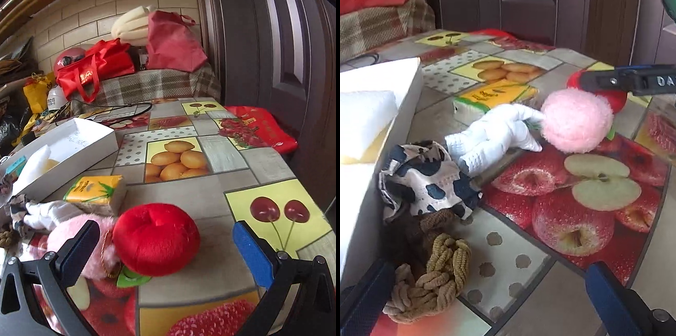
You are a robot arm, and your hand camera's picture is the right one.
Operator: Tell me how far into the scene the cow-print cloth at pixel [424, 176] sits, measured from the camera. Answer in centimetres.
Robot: 12.4 centimetres.
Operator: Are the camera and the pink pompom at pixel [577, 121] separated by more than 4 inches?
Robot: yes
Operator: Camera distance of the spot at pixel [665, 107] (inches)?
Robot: The depth is 12.0 inches.
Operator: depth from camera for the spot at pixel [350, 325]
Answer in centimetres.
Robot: Close to 5.5 centimetres.
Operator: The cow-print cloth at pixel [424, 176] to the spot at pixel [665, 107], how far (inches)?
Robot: Just about 13.7 inches.
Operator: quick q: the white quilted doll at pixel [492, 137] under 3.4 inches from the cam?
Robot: no
